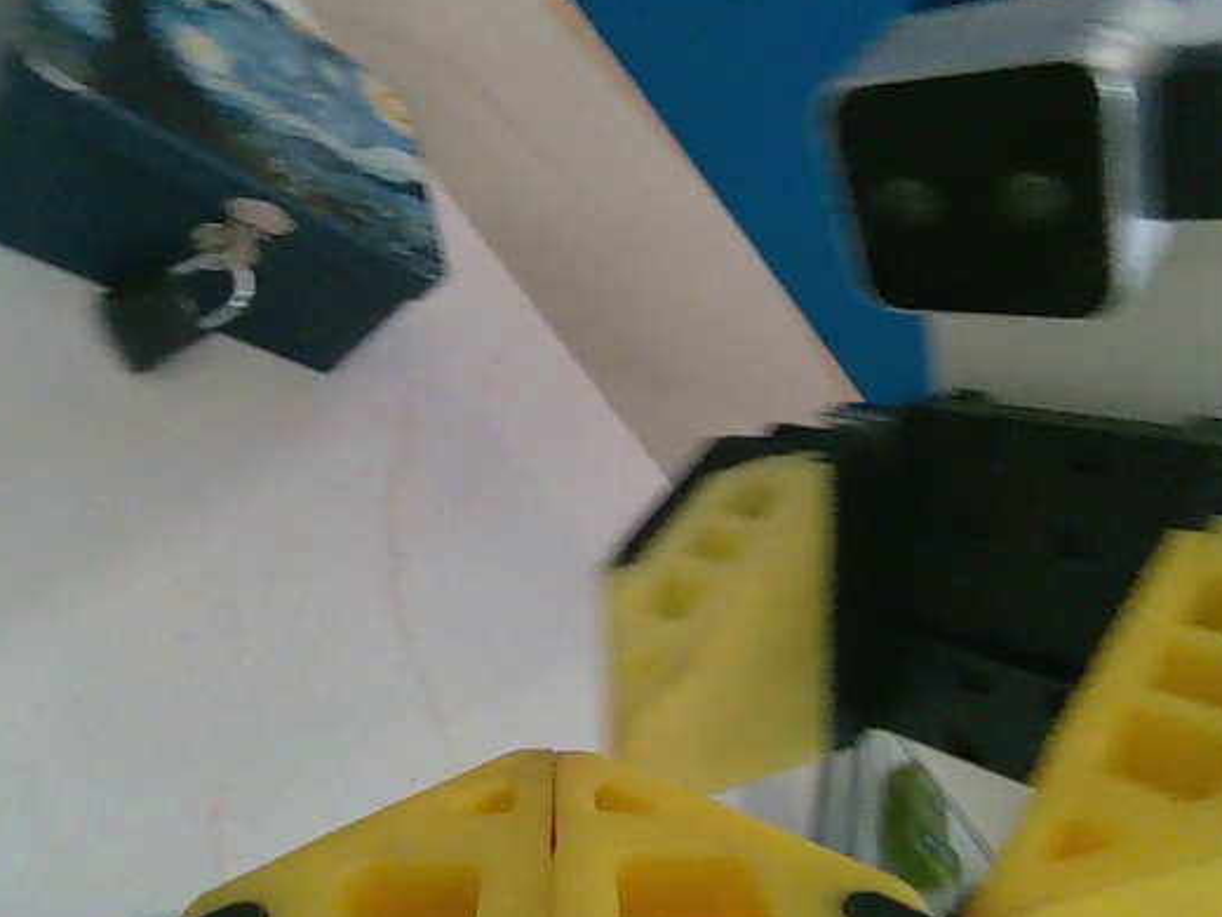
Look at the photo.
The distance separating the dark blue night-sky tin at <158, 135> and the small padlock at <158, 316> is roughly 6.5 cm.
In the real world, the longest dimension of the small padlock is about 5.5 cm.
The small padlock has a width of 2.7 cm.
